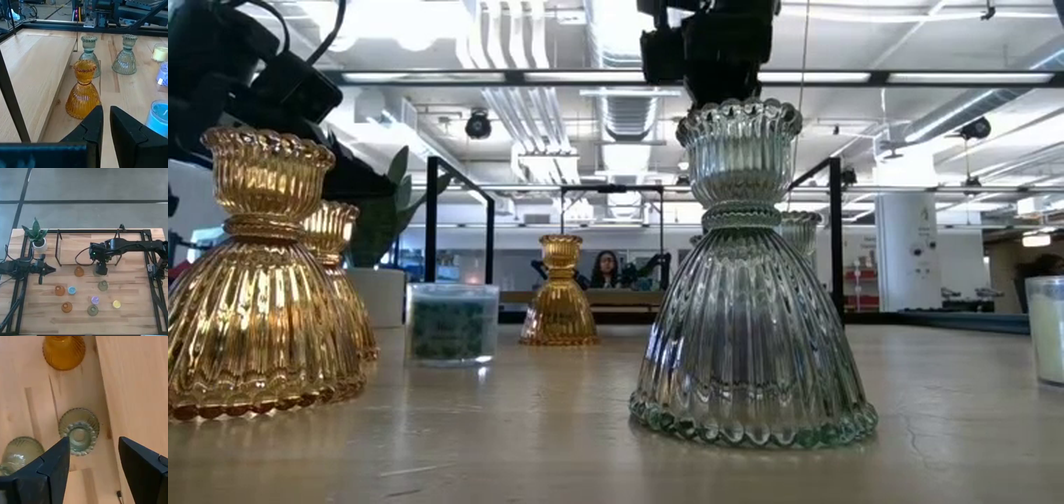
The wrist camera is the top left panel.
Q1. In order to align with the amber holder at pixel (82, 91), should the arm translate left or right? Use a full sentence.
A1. In the photo, the amber holder at pixel (82, 91) is found to the left of the gripper.

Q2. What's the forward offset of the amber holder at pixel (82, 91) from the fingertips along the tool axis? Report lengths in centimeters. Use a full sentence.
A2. The axial distance from the jaws to the amber holder at pixel (82, 91) is 14.1 centimeters.

